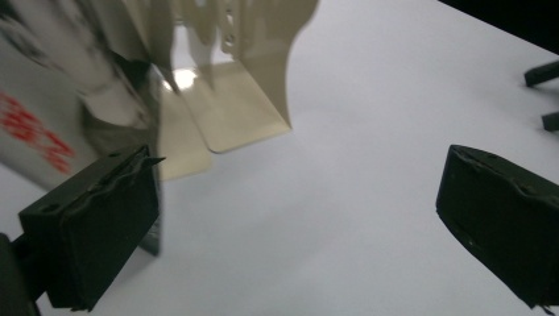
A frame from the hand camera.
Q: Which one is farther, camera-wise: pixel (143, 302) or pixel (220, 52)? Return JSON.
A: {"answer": "pixel (220, 52)"}
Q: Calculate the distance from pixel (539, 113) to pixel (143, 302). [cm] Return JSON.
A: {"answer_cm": 47.5}
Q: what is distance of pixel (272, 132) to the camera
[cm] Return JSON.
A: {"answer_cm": 29.0}
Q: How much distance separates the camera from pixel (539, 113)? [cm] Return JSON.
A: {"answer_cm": 35.7}
